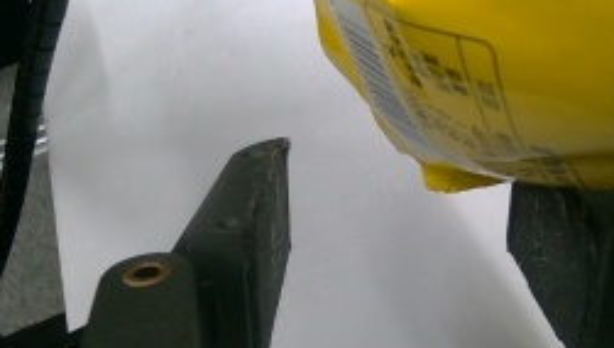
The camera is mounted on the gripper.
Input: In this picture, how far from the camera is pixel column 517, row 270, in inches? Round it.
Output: It's 7 inches away.
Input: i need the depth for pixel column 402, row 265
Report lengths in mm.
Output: That's 177 millimeters.
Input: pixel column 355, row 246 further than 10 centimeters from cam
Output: Yep
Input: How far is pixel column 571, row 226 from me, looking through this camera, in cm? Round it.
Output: About 8 centimeters.
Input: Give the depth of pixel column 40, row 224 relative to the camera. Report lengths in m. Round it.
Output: I'd say 1.04 meters.
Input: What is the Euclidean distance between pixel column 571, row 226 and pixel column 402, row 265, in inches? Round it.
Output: I'd say 4 inches.
